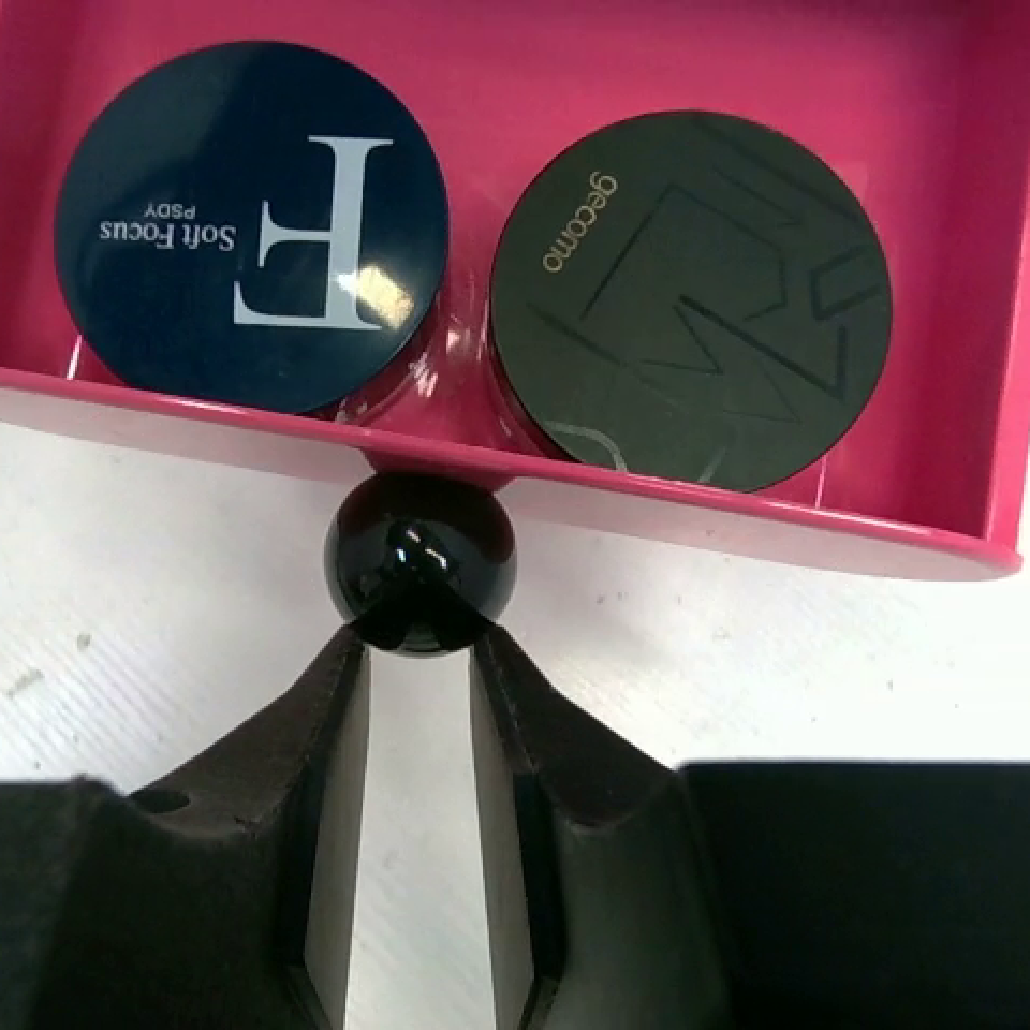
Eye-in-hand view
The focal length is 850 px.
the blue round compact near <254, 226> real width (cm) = 6
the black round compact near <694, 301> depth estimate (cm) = 13
